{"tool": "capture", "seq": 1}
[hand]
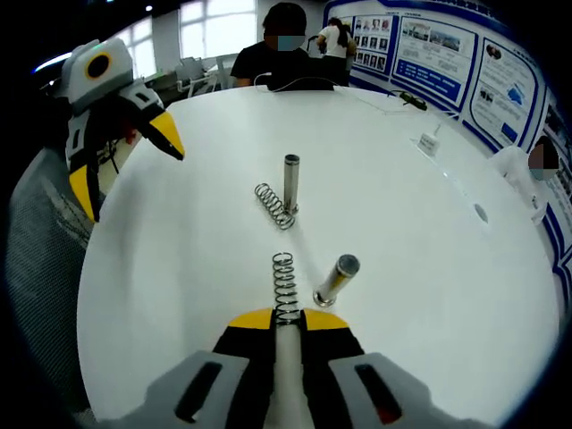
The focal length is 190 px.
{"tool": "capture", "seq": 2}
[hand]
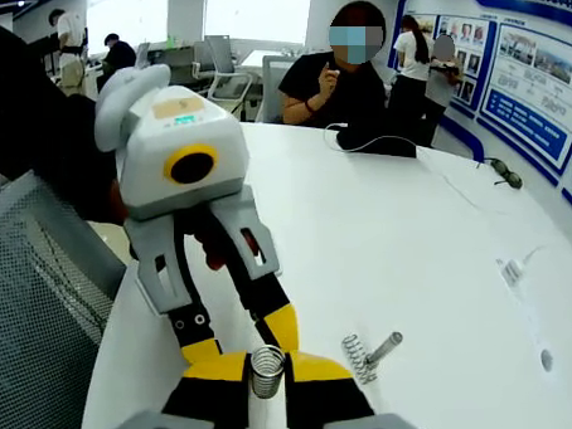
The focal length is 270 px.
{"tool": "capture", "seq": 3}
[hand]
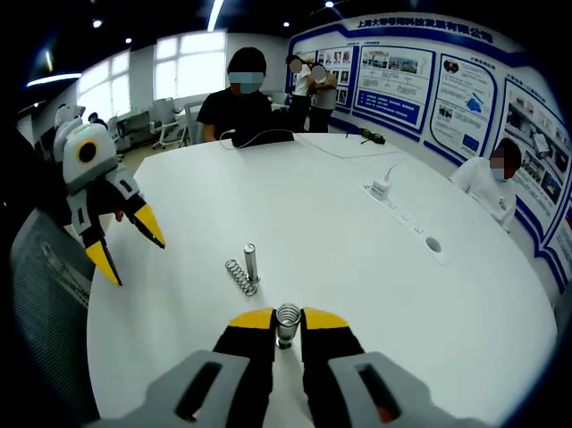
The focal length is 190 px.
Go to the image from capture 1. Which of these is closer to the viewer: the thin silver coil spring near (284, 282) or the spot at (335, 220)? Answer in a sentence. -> Measured from the camera, the closer of the thin silver coil spring near (284, 282) and the spot at (335, 220) is the thin silver coil spring near (284, 282).
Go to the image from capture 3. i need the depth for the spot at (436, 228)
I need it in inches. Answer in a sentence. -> Seen from the camera, the spot at (436, 228) lies at a depth of 12.9 inches.
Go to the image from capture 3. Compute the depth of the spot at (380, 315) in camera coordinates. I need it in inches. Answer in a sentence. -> The spot at (380, 315) is at a depth of 7.4 inches.
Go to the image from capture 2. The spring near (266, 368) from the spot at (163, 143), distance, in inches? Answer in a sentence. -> The spring near (266, 368) and the spot at (163, 143) sit about 4.4 inches from each other.
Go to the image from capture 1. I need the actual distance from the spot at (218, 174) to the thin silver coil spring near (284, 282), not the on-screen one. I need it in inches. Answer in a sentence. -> Between the spot at (218, 174) and the thin silver coil spring near (284, 282), the distance is 5.9 inches.
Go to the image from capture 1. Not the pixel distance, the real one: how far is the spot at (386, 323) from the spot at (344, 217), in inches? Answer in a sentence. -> The direct distance between the spot at (386, 323) and the spot at (344, 217) works out to 4.1 inches.
